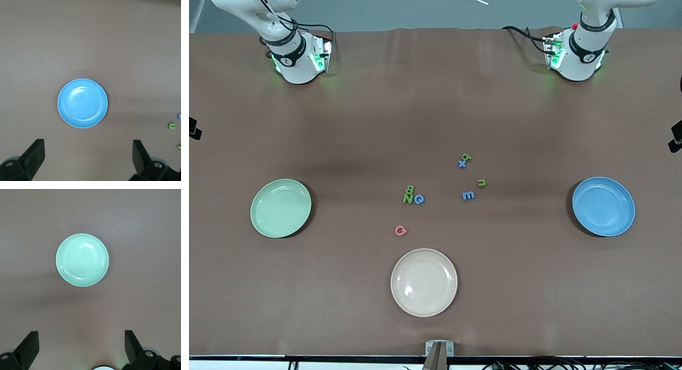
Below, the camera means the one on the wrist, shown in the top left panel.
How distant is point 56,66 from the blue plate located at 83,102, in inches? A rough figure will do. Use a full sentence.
Between the blue plate located at 83,102 and point 56,66, the distance is 7 in.
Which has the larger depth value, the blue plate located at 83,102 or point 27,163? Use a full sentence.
Looking at the blue plate located at 83,102 and point 27,163, the one further back is the blue plate located at 83,102.
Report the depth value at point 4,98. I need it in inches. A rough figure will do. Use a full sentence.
Measured from the camera, point 4,98 is 25 in away.
